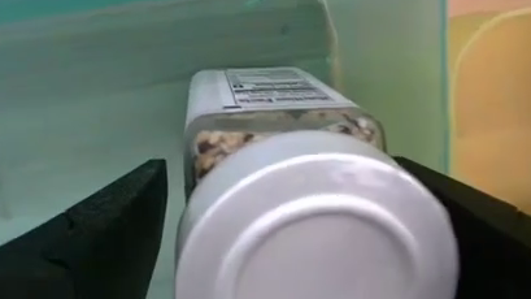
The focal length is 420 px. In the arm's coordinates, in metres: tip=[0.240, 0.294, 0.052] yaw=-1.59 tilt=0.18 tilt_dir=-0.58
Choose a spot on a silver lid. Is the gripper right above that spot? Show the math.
Silver lid: at (314, 245)
Spot straight below the gripper: (277, 175)
Error right in the image ≈ -0.003 m
Error up in the image ≈ 0.006 m, ignoring height (the point only appears below the landing spot because of the viewpoint)
Image right, in the arm's axes = (cos(yaw), sin(yaw)) = (cos(-1.59), sin(-1.59)) = (-0.019, -1.000)
Image up, in the arm's axes = (-sin(yaw), cos(yaw)) = (1.000, -0.019)
Move = error right · image right + error up · image up = -0.003 · (-0.019, -1.000) + 0.006 · (1.000, -0.019) = (0.006, 0.003) m
Goal = tip + move = (0.240, 0.294) + (0.006, 0.003) = (0.246, 0.297) m
Length of the move = √(0.006² + 0.003²) = 0.007 m
Lined up (within 0.02 m)? 0.007 < 0.02, so yes
